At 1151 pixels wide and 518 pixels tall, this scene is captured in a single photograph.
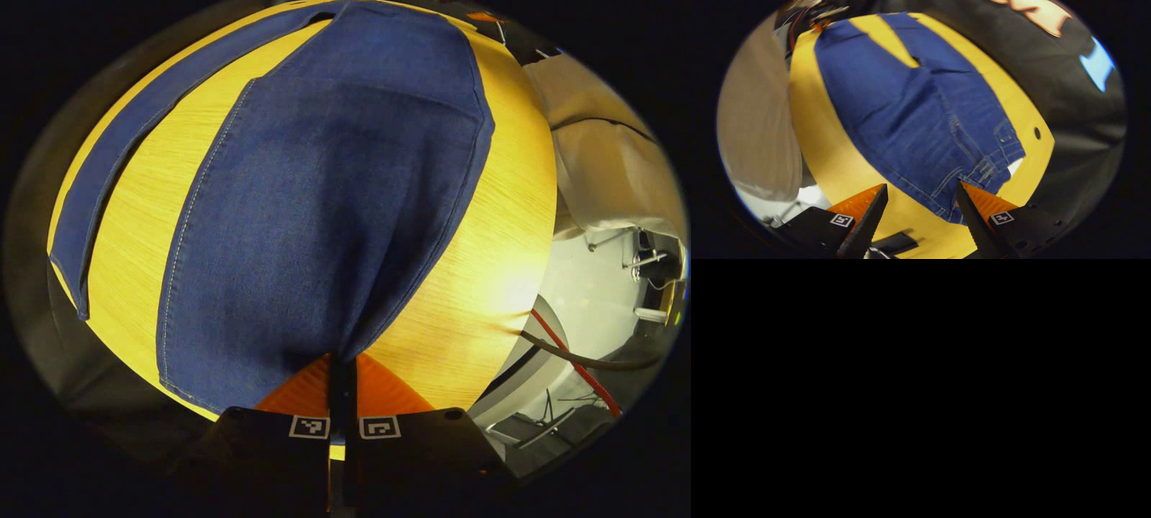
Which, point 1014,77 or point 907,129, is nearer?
point 907,129

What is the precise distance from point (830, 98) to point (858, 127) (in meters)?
0.101

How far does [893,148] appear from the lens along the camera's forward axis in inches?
9.15

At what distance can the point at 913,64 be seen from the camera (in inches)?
12.68

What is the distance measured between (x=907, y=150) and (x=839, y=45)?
1.305 feet

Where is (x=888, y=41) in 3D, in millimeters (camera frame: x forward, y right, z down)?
(337, -103, -311)

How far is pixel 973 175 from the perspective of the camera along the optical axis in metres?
0.246

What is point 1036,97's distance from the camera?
0.396 metres

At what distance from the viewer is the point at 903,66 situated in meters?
0.305

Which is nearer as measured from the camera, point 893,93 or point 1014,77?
point 893,93

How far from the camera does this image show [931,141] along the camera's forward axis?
0.253m

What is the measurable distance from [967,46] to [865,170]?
1.894ft

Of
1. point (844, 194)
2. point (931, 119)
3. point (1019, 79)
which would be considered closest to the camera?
point (844, 194)

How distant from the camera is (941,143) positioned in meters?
0.255

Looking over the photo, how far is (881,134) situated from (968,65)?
1.129 feet

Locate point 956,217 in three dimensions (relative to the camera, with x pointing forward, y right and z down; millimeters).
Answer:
(212, 69, 197)

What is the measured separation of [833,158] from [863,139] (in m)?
0.069

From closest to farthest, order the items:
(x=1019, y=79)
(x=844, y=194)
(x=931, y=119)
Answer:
(x=844, y=194)
(x=931, y=119)
(x=1019, y=79)

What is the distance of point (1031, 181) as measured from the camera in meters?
0.298

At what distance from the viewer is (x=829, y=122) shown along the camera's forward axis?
0.219 meters

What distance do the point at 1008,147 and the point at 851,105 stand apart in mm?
375

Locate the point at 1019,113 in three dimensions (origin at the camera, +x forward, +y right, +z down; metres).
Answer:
(0.362, 0.318, -0.055)

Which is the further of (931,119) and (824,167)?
(931,119)
